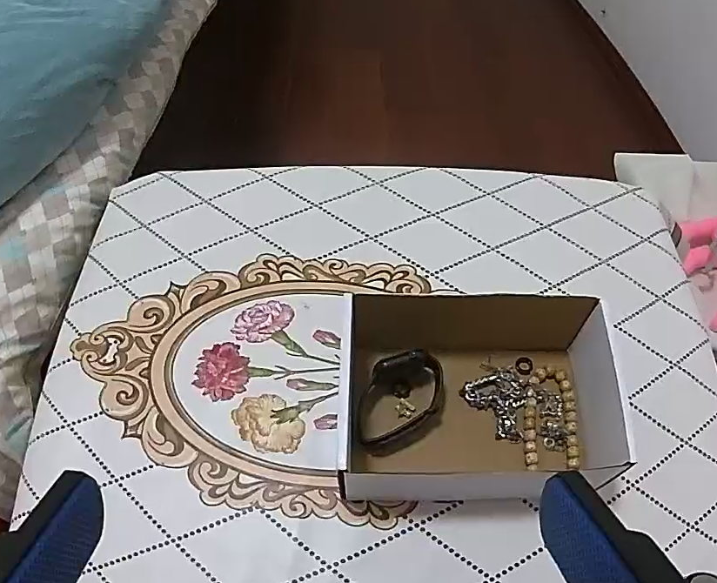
Q1. i need the depth for the surface at <413, 129>
I need it in m.
A1. 1.268 metres from the camera.

Q2. I want the one farther from the camera, the surface at <92, 374> or the surface at <565, 251>.
A2. The surface at <565, 251> sits farther back.

Q3. Not the pixel distance, the real one: how far is the surface at <140, 348> from the surface at <446, 365> (m)?
A3. My estimate is 0.243 metres.

Q4. For the log: distance between the surface at <565, 251> and the surface at <92, 374> (m)?
A4. They're about 0.422 metres apart.

Q5. Of the surface at <384, 108> and the surface at <446, 365>, which sits deeper in the scene?
A5. The surface at <384, 108> is more distant.

Q6. Report the point-to-point distance between the surface at <384, 108> and the surface at <529, 519>. I need it in m.
A6. That's roughly 1.165 metres.

